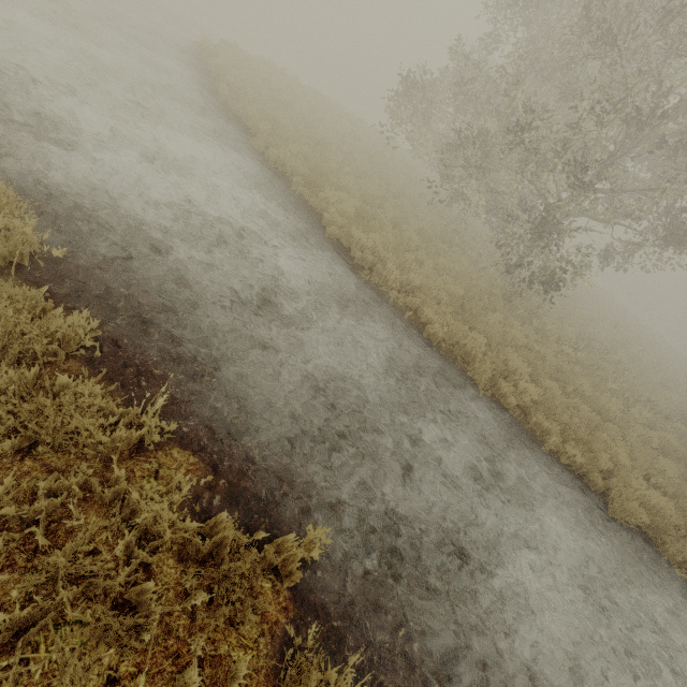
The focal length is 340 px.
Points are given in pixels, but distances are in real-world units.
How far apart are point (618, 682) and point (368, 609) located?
3.95 m

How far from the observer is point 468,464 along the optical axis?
5.89 meters

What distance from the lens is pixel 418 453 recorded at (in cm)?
540

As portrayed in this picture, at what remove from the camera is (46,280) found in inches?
156

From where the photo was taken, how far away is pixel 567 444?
747cm

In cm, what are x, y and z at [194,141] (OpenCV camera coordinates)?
(-395, -538, 913)

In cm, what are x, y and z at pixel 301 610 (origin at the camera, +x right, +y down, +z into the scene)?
(-38, 239, 307)

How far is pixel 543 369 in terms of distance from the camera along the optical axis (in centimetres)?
895

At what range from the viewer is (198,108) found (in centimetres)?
1084

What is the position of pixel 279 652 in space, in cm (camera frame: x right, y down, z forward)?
(-52, 251, 279)

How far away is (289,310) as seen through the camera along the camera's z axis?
6148mm

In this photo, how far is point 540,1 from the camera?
41.5ft

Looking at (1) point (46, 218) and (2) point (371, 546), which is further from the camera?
(1) point (46, 218)

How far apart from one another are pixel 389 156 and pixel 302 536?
24479mm

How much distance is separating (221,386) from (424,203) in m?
16.2

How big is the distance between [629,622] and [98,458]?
7774 mm

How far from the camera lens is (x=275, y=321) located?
18.8ft

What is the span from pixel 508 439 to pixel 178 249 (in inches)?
284

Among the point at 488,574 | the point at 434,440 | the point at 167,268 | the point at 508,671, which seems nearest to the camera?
the point at 508,671

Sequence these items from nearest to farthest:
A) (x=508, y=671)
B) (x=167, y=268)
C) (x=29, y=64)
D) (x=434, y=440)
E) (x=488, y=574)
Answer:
(x=508, y=671) → (x=488, y=574) → (x=167, y=268) → (x=434, y=440) → (x=29, y=64)

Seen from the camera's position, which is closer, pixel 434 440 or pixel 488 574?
pixel 488 574

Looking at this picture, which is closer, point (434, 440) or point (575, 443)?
point (434, 440)

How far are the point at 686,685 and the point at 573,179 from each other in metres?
11.3
